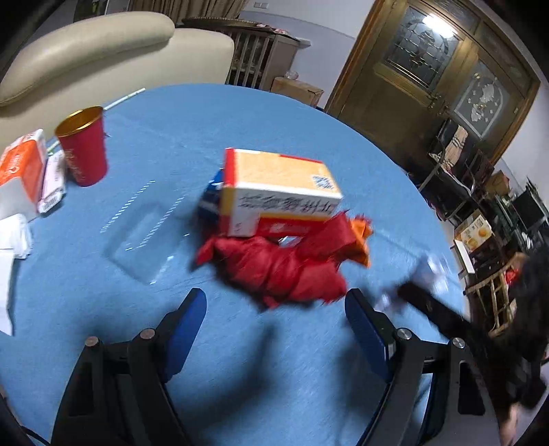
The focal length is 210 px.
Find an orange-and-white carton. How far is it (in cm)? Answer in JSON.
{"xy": [271, 194], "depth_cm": 13.2}
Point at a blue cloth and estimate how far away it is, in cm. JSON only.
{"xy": [284, 375], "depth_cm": 14.1}
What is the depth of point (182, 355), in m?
0.073
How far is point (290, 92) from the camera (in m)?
1.708
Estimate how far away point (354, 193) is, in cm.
31.5
